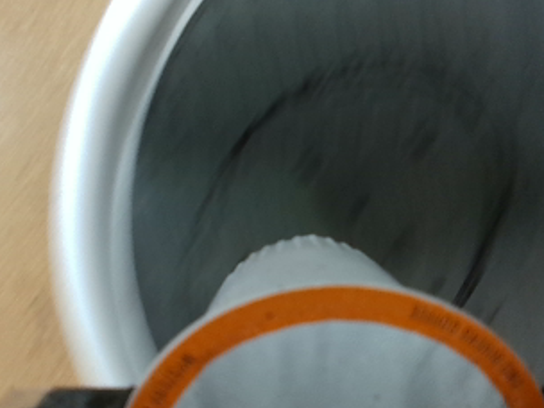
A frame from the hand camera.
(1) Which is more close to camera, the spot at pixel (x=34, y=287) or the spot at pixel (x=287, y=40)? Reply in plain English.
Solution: The spot at pixel (x=287, y=40) is nearer the lens.
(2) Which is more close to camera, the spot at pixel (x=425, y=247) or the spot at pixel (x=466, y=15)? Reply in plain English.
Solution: The spot at pixel (x=466, y=15) is nearer the lens.
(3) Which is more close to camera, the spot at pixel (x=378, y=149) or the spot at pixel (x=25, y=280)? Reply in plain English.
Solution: The spot at pixel (x=378, y=149) is nearer the lens.
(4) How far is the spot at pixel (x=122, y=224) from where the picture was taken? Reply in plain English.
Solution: 0.159 m or so.
